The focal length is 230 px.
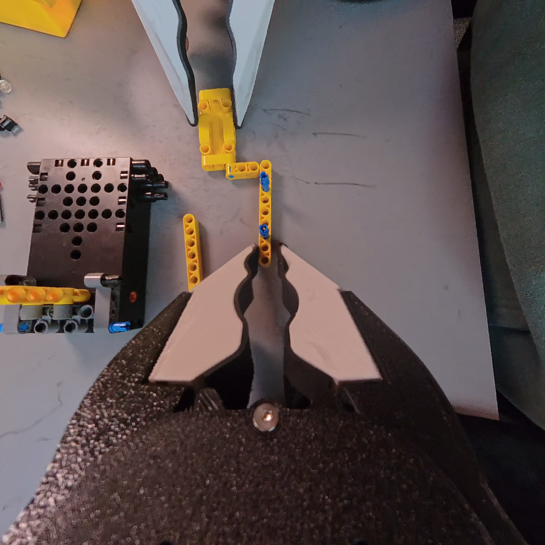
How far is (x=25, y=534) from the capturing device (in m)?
0.04

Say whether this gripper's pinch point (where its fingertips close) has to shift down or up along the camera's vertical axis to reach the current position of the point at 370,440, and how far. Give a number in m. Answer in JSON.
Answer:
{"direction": "down", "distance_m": 0.050}

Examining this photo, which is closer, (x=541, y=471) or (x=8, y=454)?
(x=541, y=471)

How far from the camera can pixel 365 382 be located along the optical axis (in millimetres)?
64

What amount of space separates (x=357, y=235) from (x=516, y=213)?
0.260 feet

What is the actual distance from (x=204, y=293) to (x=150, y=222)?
9.6cm

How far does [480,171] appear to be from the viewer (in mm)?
156

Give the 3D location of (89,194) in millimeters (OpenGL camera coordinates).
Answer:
(-109, 46, -136)

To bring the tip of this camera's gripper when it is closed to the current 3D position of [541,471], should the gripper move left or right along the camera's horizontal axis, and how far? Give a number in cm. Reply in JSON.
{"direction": "right", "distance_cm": 13.9}

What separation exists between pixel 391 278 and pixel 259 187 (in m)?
0.11

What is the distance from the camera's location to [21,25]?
0.17 m

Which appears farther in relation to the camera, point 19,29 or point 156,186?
point 19,29

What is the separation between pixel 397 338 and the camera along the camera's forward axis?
77 millimetres

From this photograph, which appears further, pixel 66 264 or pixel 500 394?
pixel 500 394

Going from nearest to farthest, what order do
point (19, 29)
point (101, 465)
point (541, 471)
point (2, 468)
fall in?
point (101, 465)
point (541, 471)
point (2, 468)
point (19, 29)

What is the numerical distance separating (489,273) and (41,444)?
1.014ft

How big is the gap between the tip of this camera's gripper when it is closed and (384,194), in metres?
0.09

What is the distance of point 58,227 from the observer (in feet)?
0.44

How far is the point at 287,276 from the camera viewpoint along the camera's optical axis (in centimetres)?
10.6

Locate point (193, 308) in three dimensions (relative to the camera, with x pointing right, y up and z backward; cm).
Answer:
(-3.1, -1.4, -8.8)

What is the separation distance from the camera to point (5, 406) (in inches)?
5.78

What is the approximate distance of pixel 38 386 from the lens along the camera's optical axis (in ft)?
0.49

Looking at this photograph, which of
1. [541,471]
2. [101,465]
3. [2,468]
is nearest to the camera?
[101,465]

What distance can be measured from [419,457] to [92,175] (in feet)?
0.63

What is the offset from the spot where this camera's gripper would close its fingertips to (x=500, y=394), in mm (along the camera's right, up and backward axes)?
(153, -96, -1)

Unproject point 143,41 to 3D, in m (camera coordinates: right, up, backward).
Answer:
(-0.099, 0.177, -0.175)
